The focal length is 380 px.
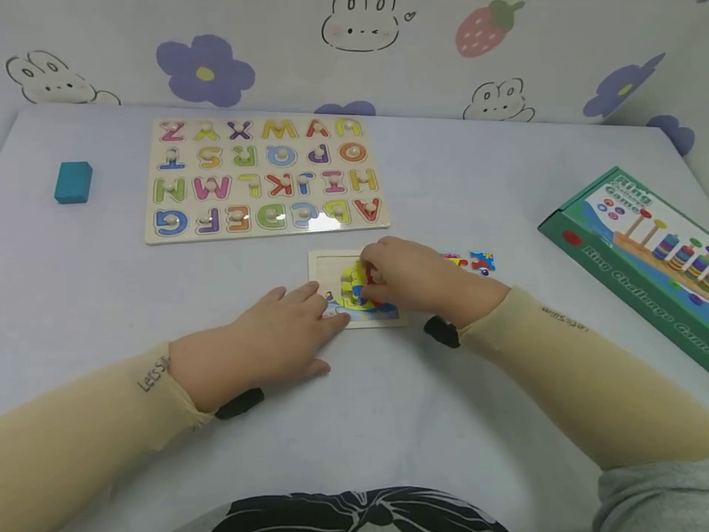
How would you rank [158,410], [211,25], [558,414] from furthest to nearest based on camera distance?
[211,25], [558,414], [158,410]

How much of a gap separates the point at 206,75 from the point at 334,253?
0.32 m

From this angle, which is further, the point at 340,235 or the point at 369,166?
the point at 369,166

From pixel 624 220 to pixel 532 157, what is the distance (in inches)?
7.88

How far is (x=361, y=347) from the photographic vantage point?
42.2 cm

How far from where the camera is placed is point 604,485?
11.26 inches

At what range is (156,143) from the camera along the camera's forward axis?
0.52 m

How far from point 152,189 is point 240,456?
0.36 meters

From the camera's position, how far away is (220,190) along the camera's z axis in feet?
1.62

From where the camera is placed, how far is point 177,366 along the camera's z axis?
0.891ft

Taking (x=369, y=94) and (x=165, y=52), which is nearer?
(x=165, y=52)

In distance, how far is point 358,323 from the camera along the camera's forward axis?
1.413 ft

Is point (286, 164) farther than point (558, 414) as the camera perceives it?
Yes

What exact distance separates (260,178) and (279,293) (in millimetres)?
203

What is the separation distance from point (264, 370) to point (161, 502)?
6.60 inches

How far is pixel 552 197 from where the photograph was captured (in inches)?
24.89

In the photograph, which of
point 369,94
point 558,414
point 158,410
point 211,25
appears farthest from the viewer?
point 369,94

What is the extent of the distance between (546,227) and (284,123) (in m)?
0.40

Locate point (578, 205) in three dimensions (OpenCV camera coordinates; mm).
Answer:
(287, -86, 495)

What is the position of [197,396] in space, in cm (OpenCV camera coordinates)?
(-11.0, 10.1, 26.9)

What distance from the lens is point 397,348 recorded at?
428 mm

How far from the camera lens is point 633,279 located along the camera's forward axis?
1.536ft

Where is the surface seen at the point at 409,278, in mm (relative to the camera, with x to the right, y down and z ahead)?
(51, 12, 355)
